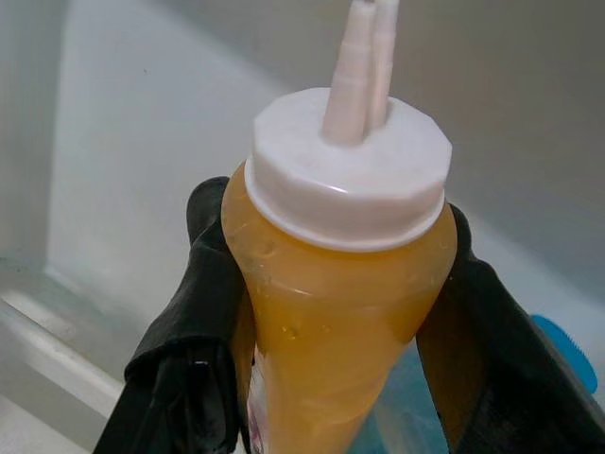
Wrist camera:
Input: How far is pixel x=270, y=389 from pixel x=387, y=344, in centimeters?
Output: 3.3
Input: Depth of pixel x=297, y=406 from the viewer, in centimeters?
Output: 8.7
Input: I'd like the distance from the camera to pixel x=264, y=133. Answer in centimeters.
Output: 6.1
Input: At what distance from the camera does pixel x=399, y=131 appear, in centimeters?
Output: 6.3
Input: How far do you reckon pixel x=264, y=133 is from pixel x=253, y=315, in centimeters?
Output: 3.2
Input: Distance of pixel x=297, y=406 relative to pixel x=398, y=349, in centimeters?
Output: 2.9
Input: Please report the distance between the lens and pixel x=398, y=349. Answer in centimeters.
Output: 7.5
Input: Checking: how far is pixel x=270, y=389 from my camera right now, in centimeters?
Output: 8.7
